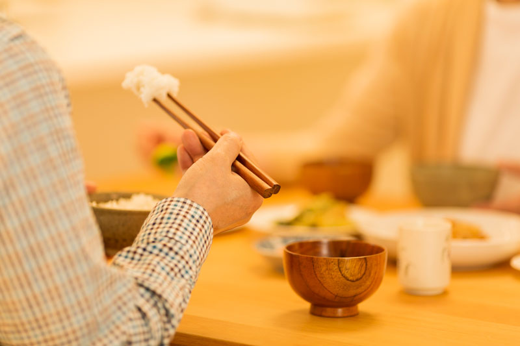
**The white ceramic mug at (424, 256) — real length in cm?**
Approximately 10 centimeters

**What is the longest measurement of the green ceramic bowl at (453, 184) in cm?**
Approximately 13 centimeters

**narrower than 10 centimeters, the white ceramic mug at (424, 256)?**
Yes

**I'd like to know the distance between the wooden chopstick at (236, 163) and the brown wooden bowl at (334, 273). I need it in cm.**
Approximately 17 centimeters

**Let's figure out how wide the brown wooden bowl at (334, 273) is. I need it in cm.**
Approximately 11 centimeters

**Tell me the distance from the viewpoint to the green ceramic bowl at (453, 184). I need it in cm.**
Approximately 163 centimeters

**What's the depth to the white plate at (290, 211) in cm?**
Approximately 171 centimeters

